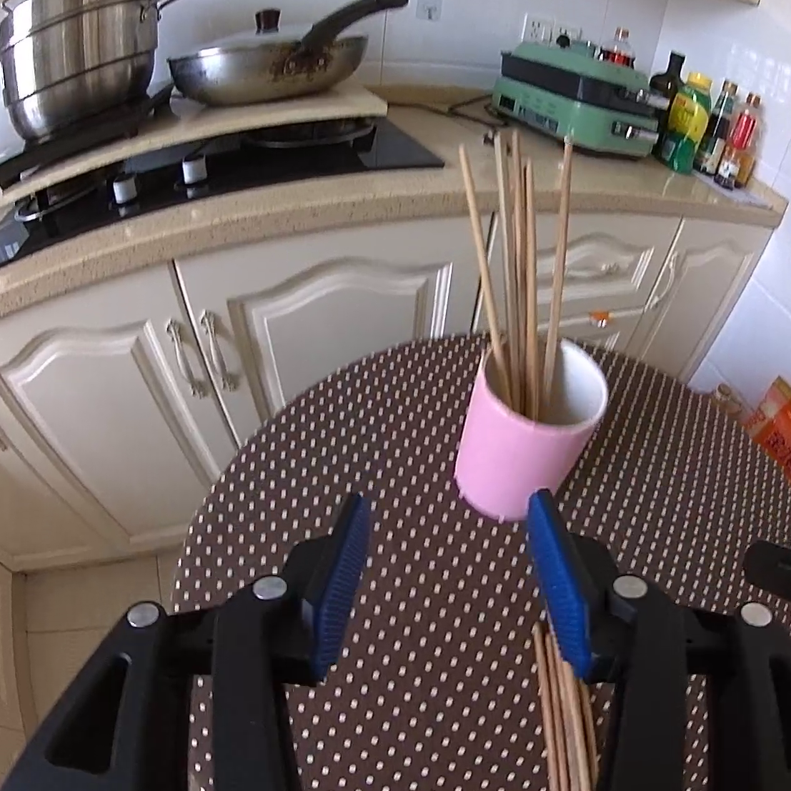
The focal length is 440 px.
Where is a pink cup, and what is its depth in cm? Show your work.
Position in the image: (511, 454)
Edges: (467, 412), (585, 445)
Span in the image = √((585 - 467)² + (445 - 412)²) = 123 px
Physical span ≈ 7.3 cm
Distance from the camera = focal length · physical span / span in the image = 440 · 7.3 / 123 = 26.1 cm
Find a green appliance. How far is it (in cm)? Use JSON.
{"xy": [563, 90], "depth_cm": 62.0}
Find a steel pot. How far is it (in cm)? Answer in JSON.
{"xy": [269, 67], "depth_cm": 40.8}
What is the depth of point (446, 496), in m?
0.317
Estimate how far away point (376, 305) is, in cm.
58.2
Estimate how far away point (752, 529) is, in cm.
31.5
